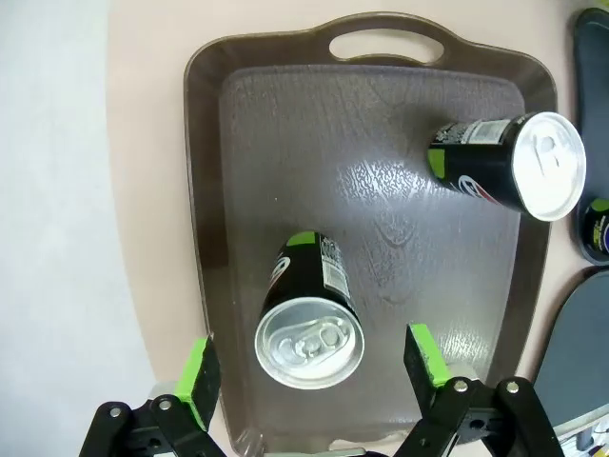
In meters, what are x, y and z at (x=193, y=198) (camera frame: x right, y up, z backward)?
(-0.082, 0.033, -0.229)

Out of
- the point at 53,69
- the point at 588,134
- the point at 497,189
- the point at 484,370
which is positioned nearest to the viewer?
the point at 497,189

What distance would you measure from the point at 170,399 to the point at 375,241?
201mm

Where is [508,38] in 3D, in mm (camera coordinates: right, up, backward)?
(164, 172, -214)

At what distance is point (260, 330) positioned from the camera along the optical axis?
6.05 inches

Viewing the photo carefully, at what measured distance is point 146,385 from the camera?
31.1 cm

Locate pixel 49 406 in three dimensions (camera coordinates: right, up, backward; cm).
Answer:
(-35.6, -21.8, -33.4)

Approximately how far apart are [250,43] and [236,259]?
162 mm

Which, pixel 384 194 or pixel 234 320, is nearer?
pixel 384 194

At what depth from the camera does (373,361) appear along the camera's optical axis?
11.86 inches

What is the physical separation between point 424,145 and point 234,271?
0.179m

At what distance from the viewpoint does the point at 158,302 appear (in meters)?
0.280

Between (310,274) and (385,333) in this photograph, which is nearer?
(310,274)

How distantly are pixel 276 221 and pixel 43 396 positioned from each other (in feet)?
1.333

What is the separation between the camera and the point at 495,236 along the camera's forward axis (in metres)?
0.265

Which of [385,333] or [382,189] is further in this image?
[385,333]

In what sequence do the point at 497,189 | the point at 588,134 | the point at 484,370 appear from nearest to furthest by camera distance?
the point at 497,189, the point at 588,134, the point at 484,370

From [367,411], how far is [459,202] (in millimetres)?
224

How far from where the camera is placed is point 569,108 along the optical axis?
0.757 feet

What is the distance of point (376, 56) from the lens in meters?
0.221

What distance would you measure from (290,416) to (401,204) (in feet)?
0.773

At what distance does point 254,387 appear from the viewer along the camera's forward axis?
0.310 m

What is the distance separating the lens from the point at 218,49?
0.200 metres
